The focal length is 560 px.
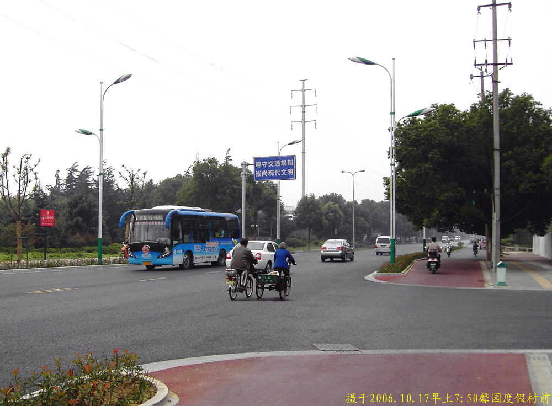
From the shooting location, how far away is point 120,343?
9000 mm

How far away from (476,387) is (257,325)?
5.26 meters

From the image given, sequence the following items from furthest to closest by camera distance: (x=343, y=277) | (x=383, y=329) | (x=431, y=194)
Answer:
(x=431, y=194)
(x=343, y=277)
(x=383, y=329)

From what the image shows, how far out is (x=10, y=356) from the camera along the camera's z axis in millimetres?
7938

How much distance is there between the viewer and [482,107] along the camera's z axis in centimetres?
3014

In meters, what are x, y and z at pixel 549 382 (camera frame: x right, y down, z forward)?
(3.32, 2.18, 6.83)

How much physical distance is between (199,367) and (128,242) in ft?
73.8

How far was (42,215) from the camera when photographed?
31.1m

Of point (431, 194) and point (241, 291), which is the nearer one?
point (241, 291)

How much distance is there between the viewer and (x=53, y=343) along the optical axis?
8883mm

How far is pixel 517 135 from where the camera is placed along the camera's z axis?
93.8 ft

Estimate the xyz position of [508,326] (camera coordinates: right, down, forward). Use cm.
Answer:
(463, 247, 1123)

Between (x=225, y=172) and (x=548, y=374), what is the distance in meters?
62.5

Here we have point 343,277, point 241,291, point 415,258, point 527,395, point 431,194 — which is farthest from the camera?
point 415,258

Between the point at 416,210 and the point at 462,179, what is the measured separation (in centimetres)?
303

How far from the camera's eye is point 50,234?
170ft

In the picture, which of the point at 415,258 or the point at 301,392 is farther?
the point at 415,258

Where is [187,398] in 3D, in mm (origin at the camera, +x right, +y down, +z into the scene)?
(-950, 2093, 6035)

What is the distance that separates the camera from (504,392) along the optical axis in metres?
6.39

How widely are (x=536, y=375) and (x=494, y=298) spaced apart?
32.3ft

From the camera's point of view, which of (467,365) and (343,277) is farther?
(343,277)

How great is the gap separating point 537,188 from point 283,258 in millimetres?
17005

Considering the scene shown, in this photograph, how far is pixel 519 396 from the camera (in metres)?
6.22
